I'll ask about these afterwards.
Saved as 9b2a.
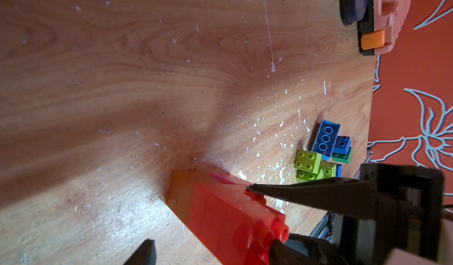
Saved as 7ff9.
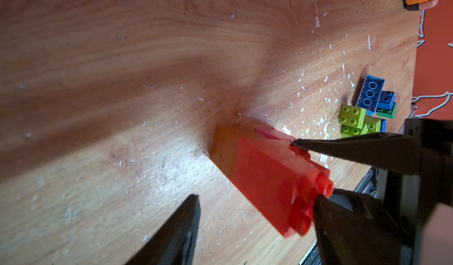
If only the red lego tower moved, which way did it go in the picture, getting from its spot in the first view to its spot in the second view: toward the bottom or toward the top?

Toward the top

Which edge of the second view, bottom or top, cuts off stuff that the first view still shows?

Top

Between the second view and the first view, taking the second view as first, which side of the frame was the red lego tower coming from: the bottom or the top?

The top

